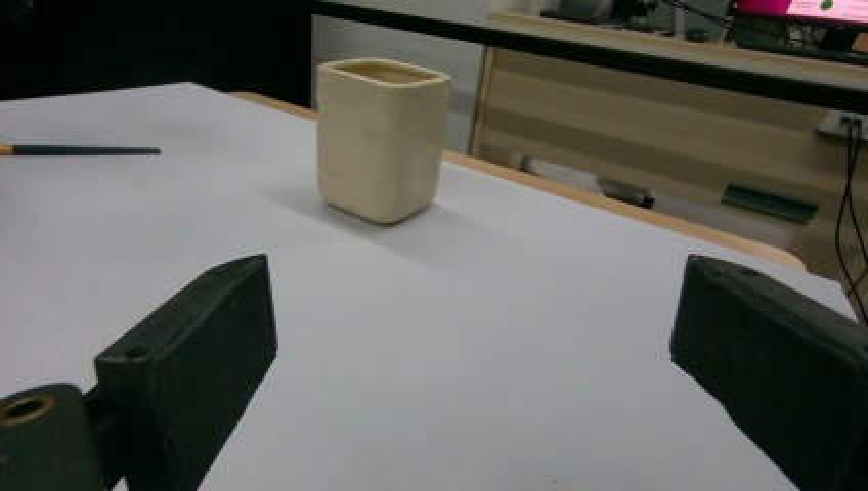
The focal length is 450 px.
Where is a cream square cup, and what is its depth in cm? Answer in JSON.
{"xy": [381, 97], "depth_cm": 28.7}
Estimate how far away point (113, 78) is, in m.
1.220
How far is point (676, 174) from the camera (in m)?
1.299
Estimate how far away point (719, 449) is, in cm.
19.7
